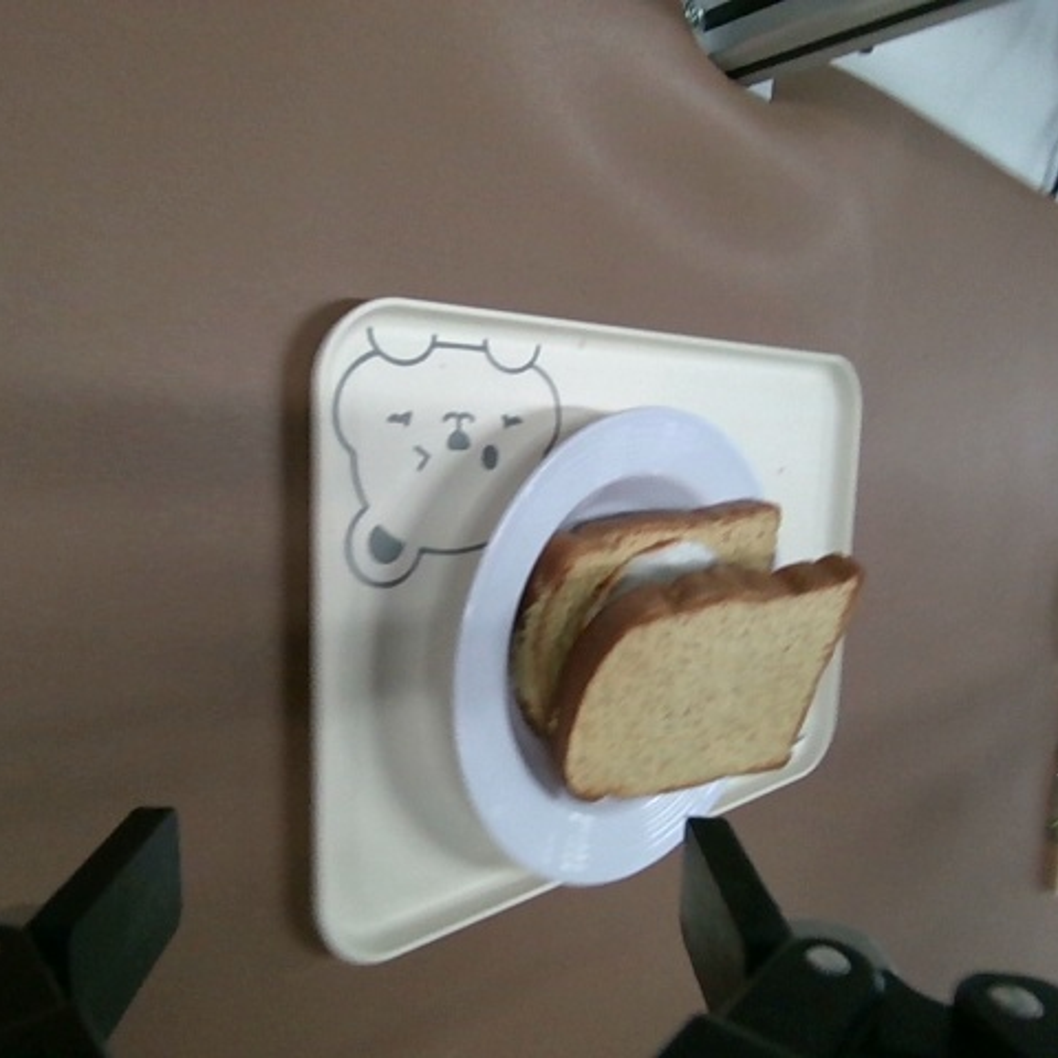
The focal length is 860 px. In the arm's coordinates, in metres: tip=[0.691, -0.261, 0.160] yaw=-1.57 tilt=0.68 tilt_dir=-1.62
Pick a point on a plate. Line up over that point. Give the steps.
Plate: pixel (501, 728)
Spot straight below the gripper: (157, 680)
Offset right in the image ≈ 0.130 m
Offset up in the image ≈ -0.040 m
Image right, in the arm's axes = (cos(yaw), sin(yaw)) = (cos(-1.57), sin(-1.57)) = (0.001, -1.000)
Image up, in the arm's axes = (-sin(yaw), cos(yaw)) = (1.000, 0.001)
Move = offset right * image right + offset up * image up = 0.130 * (0.001, -1.000) + (-0.040) * (1.000, 0.001) = (-0.040, -0.130) m
Goal = tip + move = (0.691, -0.261) + (-0.040, -0.130) = (0.651, -0.391) m
Distance to move = sqrt((-0.040)^2 + (-0.130)^2) = 0.136 m
Lined up before the move (within 0.02 m)? 0.136 >= 0.02, so no
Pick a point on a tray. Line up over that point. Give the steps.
Tray: pixel (415, 814)
Spot straight below the gripper: (157, 680)
Offset right in the image ≈ 0.105 m
Offset up in the image ≈ -0.081 m
Image right, in the arm's axes = (cos(yaw), sin(yaw)) = (cos(-1.57), sin(-1.57)) = (0.001, -1.000)
Image up, in the arm's axes = (-sin(yaw), cos(yaw)) = (1.000, 0.001)
Move = offset right * image right + offset up * image up = 0.105 * (0.001, -1.000) + (-0.081) * (1.000, 0.001) = (-0.081, -0.105) m
Goal = tip + move = (0.691, -0.261) + (-0.081, -0.105) = (0.610, -0.366) m
Distance to move = sqrt((-0.081)^2 + (-0.105)^2) = 0.133 m
Lined up before the move (within 0.02 m)? 0.133 >= 0.02, so no
